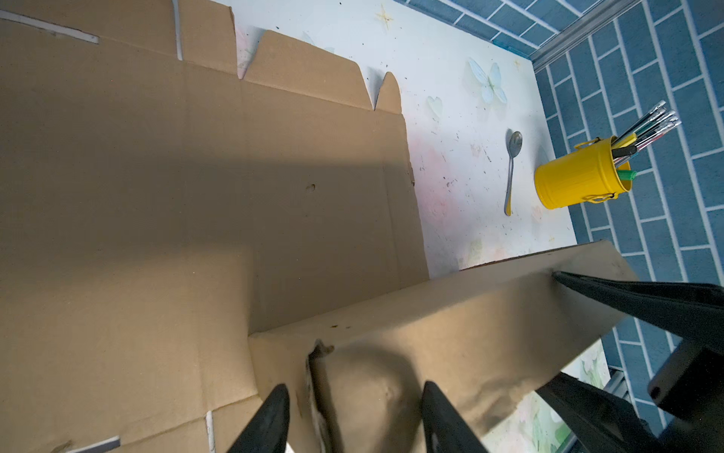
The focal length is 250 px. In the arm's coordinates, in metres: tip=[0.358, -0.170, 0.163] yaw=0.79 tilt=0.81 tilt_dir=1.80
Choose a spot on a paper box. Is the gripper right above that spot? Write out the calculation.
Paper box: pixel (196, 177)
Going straight down, the gripper lands at: (349, 395)
Gap right in the image ≈ -0.064 m
Gap up in the image ≈ 0.130 m
Image right, in the arm's axes = (cos(yaw), sin(yaw)) = (cos(0.79), sin(0.79)) = (0.704, 0.710)
Image up, in the arm's axes = (-sin(yaw), cos(yaw)) = (-0.710, 0.704)
Move = gap right × image right + gap up × image up = -0.064 × (0.704, 0.710) + 0.130 × (-0.710, 0.704) = (-0.137, 0.046) m
New position = tip + move = (0.358, -0.170) + (-0.137, 0.046) = (0.221, -0.124) m
Distance to move = √((-0.137)² + 0.046²) = 0.145 m
Lined up (within 0.02 m)? 0.145 ≥ 0.02, so no
